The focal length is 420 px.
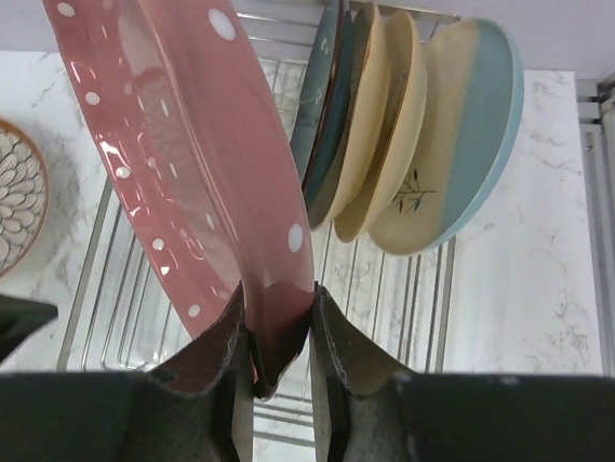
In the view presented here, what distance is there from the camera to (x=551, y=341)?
45.7 centimetres

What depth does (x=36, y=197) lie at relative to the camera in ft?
1.50

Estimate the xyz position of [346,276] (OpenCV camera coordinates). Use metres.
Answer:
(0.042, 0.050, 0.465)

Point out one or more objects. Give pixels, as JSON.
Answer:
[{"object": "racked plates", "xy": [422, 137]}, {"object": "pink plate", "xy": [184, 148]}]

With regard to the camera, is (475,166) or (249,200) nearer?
(249,200)

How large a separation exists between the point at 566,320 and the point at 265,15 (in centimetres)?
45.9

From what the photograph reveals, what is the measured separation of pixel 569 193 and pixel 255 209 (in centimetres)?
50.4

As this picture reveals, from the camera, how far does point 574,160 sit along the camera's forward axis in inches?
19.82

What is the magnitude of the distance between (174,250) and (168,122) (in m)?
0.06

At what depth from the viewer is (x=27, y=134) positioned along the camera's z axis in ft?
1.46

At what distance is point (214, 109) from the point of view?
0.09 meters

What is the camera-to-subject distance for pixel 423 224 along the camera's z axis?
352mm

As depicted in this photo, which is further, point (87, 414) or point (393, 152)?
point (393, 152)

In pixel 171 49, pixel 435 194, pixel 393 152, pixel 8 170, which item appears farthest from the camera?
pixel 8 170

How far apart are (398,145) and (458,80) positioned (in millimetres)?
92

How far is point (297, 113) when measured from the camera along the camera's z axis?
46.4cm

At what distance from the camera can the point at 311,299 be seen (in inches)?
4.64

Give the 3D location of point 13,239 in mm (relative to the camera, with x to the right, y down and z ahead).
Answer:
(-325, 9, 449)
